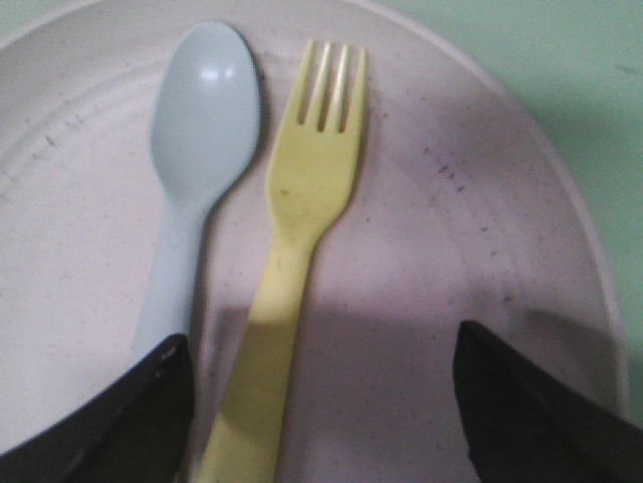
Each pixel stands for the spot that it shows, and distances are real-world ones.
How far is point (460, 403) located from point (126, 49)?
0.427 ft

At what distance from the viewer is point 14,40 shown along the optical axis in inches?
5.23

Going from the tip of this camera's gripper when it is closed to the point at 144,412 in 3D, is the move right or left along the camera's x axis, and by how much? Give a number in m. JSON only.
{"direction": "left", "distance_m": 0.033}

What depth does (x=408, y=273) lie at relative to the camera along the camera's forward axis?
14.5 centimetres

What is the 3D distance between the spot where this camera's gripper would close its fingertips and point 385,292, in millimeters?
35

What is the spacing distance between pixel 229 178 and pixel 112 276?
0.147ft

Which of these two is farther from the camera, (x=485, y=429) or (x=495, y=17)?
(x=495, y=17)

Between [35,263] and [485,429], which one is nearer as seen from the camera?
[485,429]

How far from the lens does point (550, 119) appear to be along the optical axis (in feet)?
0.497

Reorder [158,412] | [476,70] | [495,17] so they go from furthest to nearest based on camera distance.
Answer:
[495,17] > [476,70] > [158,412]

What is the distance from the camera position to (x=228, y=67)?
0.141m

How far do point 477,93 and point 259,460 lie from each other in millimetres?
112

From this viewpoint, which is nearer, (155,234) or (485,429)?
(485,429)

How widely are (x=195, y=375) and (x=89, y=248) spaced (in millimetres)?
49

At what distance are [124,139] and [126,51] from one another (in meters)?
0.025

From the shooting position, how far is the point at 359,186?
149mm

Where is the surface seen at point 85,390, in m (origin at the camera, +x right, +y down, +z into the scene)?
(-0.065, 0.045, 0.140)

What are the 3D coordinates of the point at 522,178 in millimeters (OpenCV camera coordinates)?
(54, -13, 131)

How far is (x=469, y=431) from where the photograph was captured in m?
0.107

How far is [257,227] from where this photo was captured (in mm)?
144

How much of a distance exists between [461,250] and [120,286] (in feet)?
0.328

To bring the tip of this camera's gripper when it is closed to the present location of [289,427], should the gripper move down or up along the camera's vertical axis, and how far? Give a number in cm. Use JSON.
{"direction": "down", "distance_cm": 2.3}

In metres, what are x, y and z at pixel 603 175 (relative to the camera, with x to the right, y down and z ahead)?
(0.084, -0.016, 0.148)

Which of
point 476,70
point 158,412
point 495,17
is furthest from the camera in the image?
point 495,17

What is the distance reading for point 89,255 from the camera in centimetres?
14.6

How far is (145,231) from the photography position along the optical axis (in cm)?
14.6

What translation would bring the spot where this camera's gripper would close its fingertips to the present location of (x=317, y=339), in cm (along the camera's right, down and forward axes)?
(-0.3, -0.1, 2.5)
